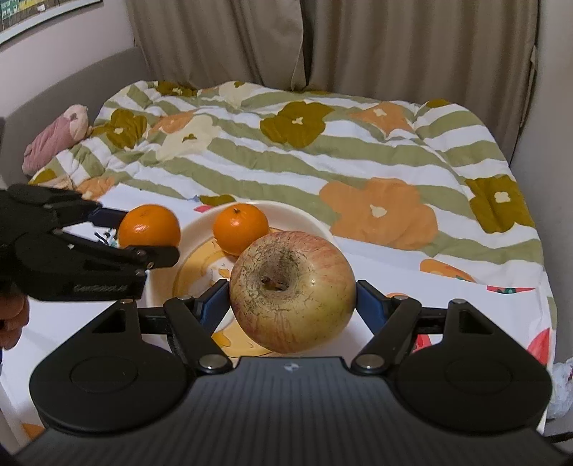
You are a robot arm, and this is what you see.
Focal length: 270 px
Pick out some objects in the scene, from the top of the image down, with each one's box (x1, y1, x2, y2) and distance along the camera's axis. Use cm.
beige curtain: [126, 0, 306, 90]; 117.8 cm
beige curtain: [301, 0, 538, 158]; 75.1 cm
striped floral blanket: [32, 81, 555, 316]; 59.2 cm

